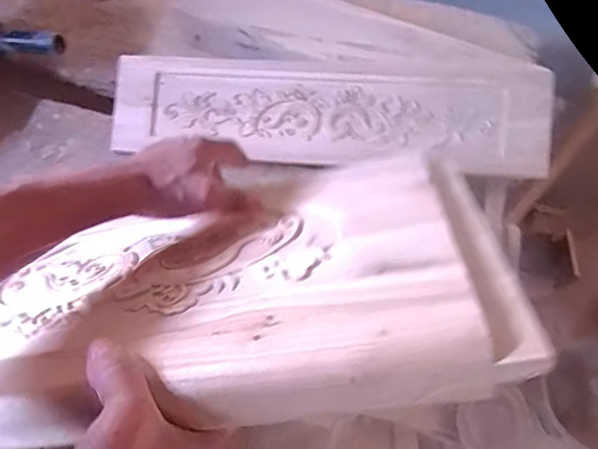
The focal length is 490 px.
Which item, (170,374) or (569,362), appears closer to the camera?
(170,374)

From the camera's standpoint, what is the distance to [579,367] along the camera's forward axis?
1.25 meters

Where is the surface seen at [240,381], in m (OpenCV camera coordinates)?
(-0.034, 0.090, 0.283)

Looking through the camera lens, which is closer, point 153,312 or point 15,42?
point 153,312

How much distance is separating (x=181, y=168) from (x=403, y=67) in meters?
0.39

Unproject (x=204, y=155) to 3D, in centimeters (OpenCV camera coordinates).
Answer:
(-8.6, -6.3, 45.1)

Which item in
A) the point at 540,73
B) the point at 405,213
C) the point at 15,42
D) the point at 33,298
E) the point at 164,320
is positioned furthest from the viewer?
the point at 15,42

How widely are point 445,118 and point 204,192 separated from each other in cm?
38.4

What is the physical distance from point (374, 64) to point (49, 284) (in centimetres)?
48.8

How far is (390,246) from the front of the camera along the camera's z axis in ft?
1.17

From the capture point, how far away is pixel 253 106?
2.266ft

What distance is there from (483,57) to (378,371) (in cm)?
55.9

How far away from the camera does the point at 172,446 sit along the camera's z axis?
0.915ft

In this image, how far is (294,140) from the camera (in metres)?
0.68

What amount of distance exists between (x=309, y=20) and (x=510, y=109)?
31.2cm

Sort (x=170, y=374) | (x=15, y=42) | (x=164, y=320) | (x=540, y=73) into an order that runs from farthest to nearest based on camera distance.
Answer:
(x=15, y=42) → (x=540, y=73) → (x=164, y=320) → (x=170, y=374)

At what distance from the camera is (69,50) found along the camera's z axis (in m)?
0.80

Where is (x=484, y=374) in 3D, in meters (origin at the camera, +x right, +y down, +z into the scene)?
(0.099, 0.080, 0.264)

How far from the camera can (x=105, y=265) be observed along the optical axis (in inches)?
18.11

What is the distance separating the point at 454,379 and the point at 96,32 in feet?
2.67

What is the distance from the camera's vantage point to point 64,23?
34.13 inches

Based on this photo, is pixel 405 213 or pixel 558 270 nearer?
pixel 405 213

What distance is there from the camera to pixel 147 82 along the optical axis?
0.71m
